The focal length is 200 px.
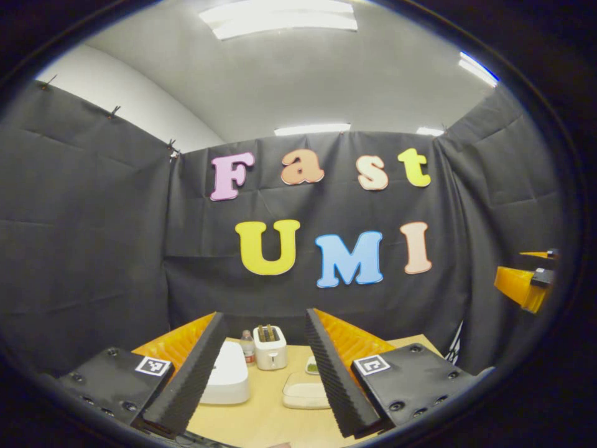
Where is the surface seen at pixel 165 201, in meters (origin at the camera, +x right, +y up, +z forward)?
(-0.951, 0.190, 1.186)

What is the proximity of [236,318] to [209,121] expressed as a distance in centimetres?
322.8

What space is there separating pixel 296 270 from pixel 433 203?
933 mm

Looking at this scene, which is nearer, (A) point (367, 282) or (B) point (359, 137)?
(A) point (367, 282)

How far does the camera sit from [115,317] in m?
0.595

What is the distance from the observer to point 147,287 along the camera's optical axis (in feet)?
2.930

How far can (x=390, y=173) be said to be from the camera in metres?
1.089

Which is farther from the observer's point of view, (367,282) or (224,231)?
(224,231)

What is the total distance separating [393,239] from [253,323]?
97.4 cm

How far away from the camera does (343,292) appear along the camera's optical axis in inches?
40.22

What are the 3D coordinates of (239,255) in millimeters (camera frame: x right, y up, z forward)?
(-338, -208, 1100)

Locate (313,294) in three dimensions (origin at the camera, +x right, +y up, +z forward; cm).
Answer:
(9.6, -43.9, 104.1)

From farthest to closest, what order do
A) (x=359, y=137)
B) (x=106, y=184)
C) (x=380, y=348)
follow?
(x=359, y=137) > (x=106, y=184) > (x=380, y=348)

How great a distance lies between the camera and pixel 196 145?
239.3cm

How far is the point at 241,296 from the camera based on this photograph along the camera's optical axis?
1054 millimetres

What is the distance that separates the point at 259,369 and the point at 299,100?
312.9 centimetres

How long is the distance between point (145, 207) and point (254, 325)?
3.594ft

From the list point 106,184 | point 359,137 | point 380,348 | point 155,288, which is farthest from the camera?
point 359,137

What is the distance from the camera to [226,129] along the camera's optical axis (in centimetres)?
291.4

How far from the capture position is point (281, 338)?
29.94 inches

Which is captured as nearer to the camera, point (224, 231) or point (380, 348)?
point (380, 348)

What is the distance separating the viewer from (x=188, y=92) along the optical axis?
186.7cm

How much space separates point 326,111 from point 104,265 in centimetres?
311.6
